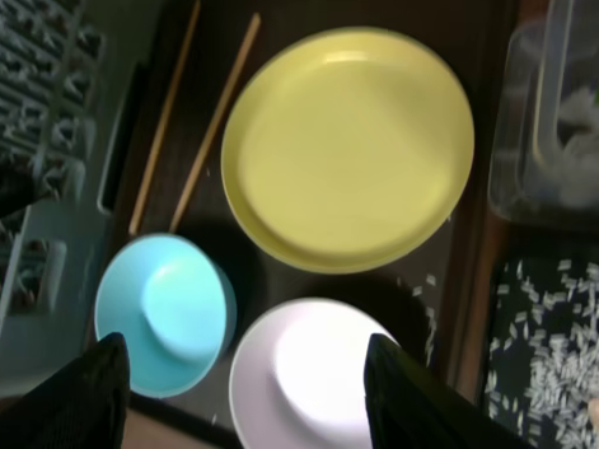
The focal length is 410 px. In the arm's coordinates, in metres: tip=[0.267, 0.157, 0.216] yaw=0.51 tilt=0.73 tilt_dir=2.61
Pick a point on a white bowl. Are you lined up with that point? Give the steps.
White bowl: at (298, 370)
Where the gripper would land if it went straight down: (365, 322)
Error right in the picture ≈ -0.054 m
Error up in the picture ≈ -0.039 m
Picture right, in the arm's axes = (cos(yaw), sin(yaw)) = (cos(0.51), sin(0.51)) = (0.873, 0.488)
Picture up, in the arm's axes = (-sin(yaw), cos(yaw)) = (-0.488, 0.873)
Move = error right × picture right + error up × picture up = -0.054 × (0.873, 0.488) + (-0.039) × (-0.488, 0.873) = (-0.028, -0.060) m
Goal = tip + move = (0.267, 0.157) + (-0.028, -0.060) = (0.239, 0.097) m
Distance to move = √((-0.028)² + (-0.060)²) = 0.066 m
Lined up (within 0.02 m)? 0.066 ≥ 0.02, so no
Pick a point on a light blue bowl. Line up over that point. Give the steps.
Light blue bowl: at (164, 302)
Where the gripper would land if it went straight down: (365, 322)
Error right in the picture ≈ -0.176 m
Error up in the picture ≈ 0.010 m
Picture right, in the arm's axes = (cos(yaw), sin(yaw)) = (cos(0.51), sin(0.51)) = (0.873, 0.488)
Picture up, in the arm's axes = (-sin(yaw), cos(yaw)) = (-0.488, 0.873)
Move = error right × picture right + error up × picture up = -0.176 × (0.873, 0.488) + 0.010 × (-0.488, 0.873) = (-0.159, -0.077) m
Goal = tip + move = (0.267, 0.157) + (-0.159, -0.077) = (0.108, 0.080) m
Distance to move = √((-0.159)² + (-0.077)²) = 0.177 m
Lined up before moving (within 0.02 m)? 0.177 ≥ 0.02, so no
